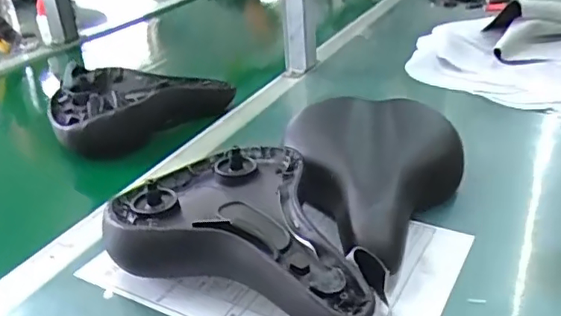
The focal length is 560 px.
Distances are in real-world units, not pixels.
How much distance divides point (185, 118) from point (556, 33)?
0.616 meters

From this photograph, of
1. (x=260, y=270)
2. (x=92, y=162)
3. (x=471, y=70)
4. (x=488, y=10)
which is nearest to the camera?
(x=260, y=270)

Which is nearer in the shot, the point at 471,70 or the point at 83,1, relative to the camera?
the point at 471,70

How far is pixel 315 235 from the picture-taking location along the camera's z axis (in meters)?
0.444

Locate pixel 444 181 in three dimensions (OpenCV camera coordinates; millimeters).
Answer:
(164, 24, 565)

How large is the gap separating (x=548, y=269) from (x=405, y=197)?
131mm

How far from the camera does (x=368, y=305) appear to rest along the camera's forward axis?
1.297ft

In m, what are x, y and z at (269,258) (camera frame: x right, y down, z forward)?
(-0.008, 0.075, 0.419)

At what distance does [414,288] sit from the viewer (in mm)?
463

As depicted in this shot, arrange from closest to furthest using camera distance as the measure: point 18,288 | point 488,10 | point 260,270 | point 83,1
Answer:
1. point 260,270
2. point 18,288
3. point 488,10
4. point 83,1

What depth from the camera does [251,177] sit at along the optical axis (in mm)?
533

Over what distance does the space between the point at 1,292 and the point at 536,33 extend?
831 mm

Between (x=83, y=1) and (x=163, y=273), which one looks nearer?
(x=163, y=273)

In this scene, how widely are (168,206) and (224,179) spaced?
2.71 inches

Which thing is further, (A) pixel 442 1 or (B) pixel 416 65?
(A) pixel 442 1

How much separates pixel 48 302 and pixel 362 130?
1.107 feet

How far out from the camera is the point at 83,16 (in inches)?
62.86

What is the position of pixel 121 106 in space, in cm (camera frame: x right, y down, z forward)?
(-19.4, -6.2, 68.8)

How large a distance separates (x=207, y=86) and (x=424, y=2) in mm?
686

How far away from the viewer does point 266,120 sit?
0.896 m

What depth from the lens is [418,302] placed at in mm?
448

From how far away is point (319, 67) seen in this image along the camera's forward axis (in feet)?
3.041

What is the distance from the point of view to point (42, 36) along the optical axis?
4.022 ft
